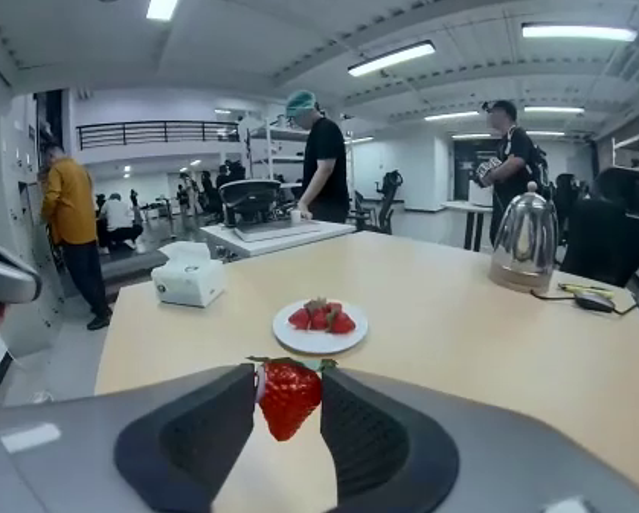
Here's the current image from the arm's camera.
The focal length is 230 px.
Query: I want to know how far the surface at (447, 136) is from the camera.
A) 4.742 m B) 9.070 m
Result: A
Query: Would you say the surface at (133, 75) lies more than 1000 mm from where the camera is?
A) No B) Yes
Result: B
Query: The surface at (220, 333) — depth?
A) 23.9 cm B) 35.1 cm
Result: B
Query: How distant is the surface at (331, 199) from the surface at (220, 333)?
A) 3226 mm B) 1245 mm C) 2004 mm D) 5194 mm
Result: B
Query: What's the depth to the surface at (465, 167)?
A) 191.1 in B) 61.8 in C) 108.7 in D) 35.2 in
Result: A
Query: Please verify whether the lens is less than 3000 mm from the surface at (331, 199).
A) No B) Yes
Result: B
